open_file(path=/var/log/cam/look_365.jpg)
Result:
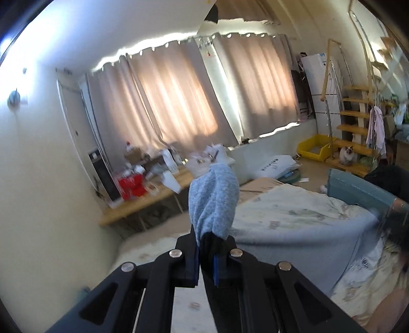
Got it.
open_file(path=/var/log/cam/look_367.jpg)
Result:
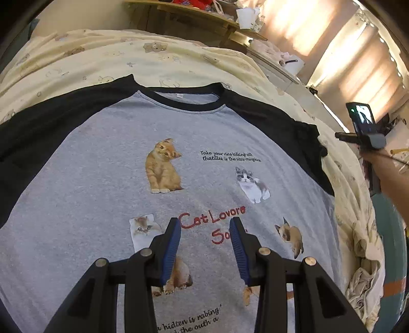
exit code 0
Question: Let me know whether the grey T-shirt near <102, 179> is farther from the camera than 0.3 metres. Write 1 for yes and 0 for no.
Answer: 0

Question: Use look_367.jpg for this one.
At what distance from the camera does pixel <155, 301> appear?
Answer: Approx. 0.11 metres

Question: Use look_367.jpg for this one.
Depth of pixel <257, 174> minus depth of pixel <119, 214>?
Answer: Approx. 0.10 metres

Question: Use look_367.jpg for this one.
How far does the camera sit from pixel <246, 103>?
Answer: Approx. 0.33 metres

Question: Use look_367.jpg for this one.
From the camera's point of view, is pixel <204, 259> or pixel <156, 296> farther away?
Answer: Pixel <204, 259>

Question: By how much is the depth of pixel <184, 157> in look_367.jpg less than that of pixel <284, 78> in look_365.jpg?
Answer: 1.59 metres

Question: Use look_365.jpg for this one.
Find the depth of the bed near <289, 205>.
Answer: Approx. 0.81 metres

